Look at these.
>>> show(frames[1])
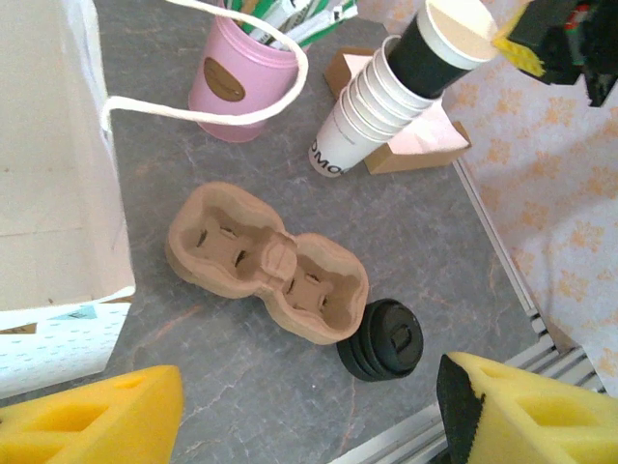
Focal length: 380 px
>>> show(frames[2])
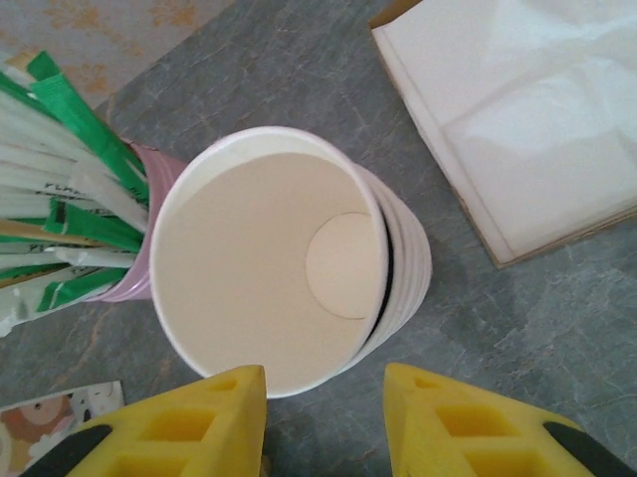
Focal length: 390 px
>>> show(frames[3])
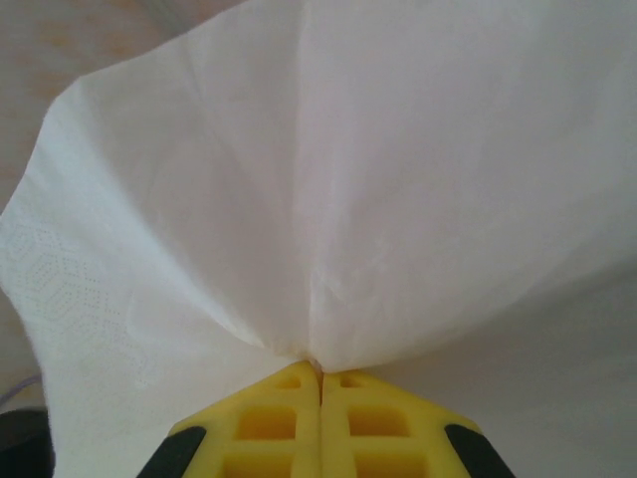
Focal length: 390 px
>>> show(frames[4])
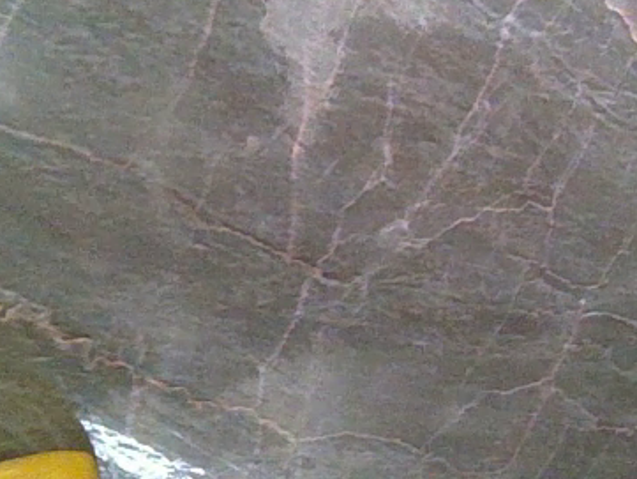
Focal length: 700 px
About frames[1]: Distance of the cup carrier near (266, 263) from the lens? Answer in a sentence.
Its depth is about 0.38 meters.

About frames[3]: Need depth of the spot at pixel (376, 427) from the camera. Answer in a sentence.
The depth is 0.07 meters.

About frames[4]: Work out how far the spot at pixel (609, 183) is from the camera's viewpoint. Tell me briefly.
0.10 meters or so.

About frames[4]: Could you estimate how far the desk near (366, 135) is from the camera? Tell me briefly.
Depth: 0.09 meters.

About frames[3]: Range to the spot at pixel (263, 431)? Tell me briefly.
Maybe 0.07 meters.

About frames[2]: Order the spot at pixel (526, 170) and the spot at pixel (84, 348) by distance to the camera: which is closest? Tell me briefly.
the spot at pixel (526, 170)

